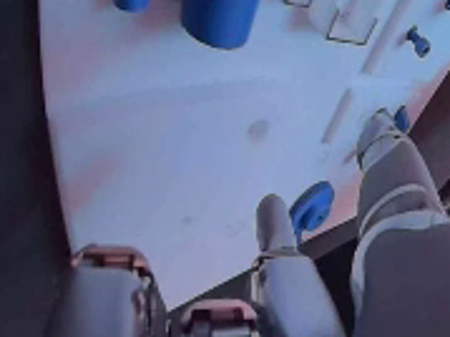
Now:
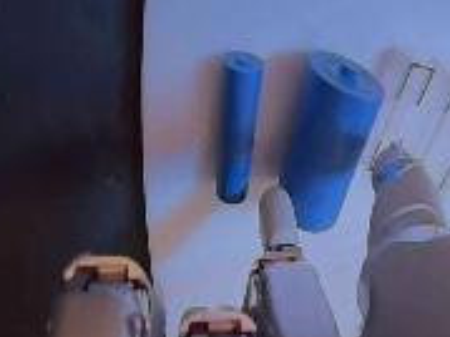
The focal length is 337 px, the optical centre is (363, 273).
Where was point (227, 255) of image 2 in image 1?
[130, 93]
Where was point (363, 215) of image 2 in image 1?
[281, 67]
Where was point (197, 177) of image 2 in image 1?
out of view
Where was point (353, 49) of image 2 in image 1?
out of view
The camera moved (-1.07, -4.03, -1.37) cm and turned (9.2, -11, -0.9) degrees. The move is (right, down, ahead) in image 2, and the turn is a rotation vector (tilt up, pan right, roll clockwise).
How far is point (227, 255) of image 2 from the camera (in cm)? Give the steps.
In image 1: (130, 93)
Lens distortion: too large to triangulate
Estimated depth ≈ 17.6 cm
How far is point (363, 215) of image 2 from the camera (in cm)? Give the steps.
In image 1: (281, 67)
Lens distortion: too large to triangulate
Estimated depth ≈ 23.1 cm
